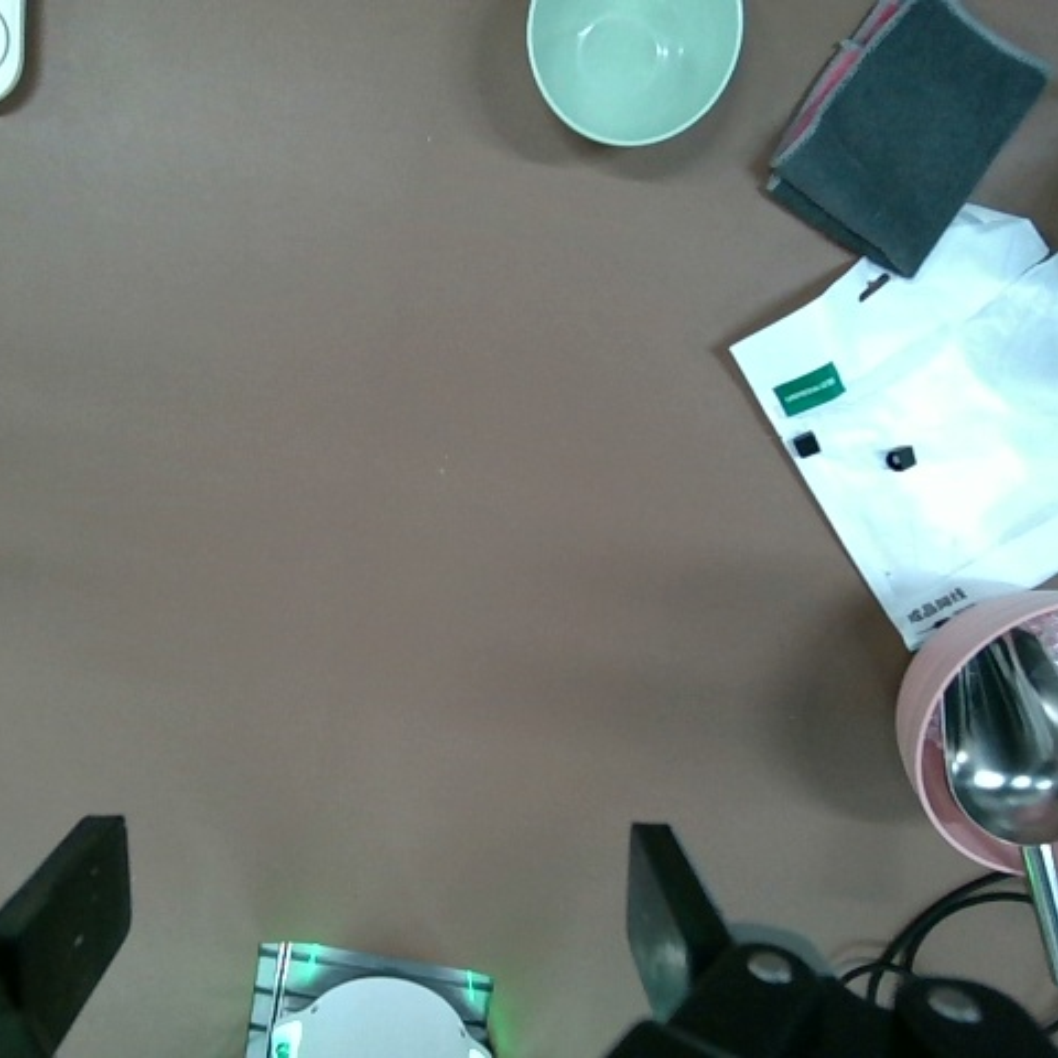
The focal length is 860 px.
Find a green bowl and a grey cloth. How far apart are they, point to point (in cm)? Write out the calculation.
Green bowl: pixel (635, 62), depth ~ 51.6 cm
Grey cloth: pixel (911, 122), depth ~ 51.7 cm
Offset across the image ~ 17.2 cm
Depth offset = 51.7 - 51.6 = 0.1 cm
Total distance = sqrt(offset across the image**2 + depth offset**2) = sqrt(17.2**2 + 0.1**2) = 17.2 cm
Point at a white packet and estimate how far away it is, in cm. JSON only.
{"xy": [955, 430], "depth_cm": 57.4}
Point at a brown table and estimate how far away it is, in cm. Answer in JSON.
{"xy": [327, 441], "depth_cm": 59.0}
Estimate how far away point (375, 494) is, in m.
0.60
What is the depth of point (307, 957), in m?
0.70
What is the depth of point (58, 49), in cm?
52.7
